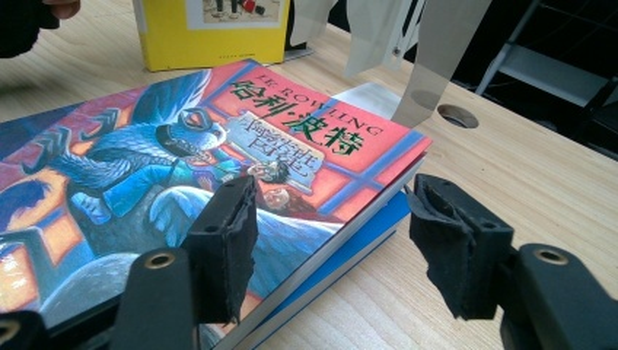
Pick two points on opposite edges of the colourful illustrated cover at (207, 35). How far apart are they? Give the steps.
Real span: about 14.7 cm
Edge pixels: (140, 35), (284, 35)
Span in the image = 284 - 140 = 144 px
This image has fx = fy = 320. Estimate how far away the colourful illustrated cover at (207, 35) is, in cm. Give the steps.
Depth = focal length * real span / span in the image = 320 * 14.7 / 144 = 32.7 cm
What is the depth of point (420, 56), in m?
0.228
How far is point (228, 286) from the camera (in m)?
0.069
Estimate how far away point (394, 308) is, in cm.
18.4
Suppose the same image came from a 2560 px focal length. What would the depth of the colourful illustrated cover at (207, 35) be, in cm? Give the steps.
Depth = focal length * real span / span in the image = 2560 * 14.7 / 144 = 261.3 cm
